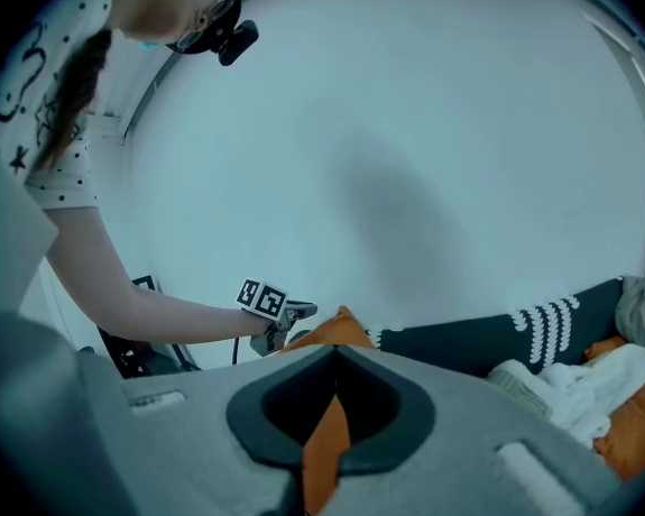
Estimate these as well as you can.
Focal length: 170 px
**Who's closer to the camera, pixel x=195, y=203 or pixel x=455, y=304? Answer in a sentence.**
Out of pixel x=195, y=203 and pixel x=455, y=304, closest to the camera is pixel x=455, y=304.

**What is the true 3D distance from pixel x=457, y=201 to pixel x=424, y=194? Answer in a sentence.**
From pixel x=457, y=201 to pixel x=424, y=194 it is 9.1 cm.

**From this vantage point, how far off is pixel x=274, y=312? Answer in a sentence.**
In this image, the depth of pixel x=274, y=312 is roughly 32.2 cm.

**Estimate how far from the lens pixel x=218, y=256 is. Answer in a sentence.**
The estimated depth of pixel x=218, y=256 from the camera is 71.6 cm.

**Quick one: depth of pixel x=457, y=201? Answer in a sentence.**
The camera sees pixel x=457, y=201 at a depth of 35.4 cm.

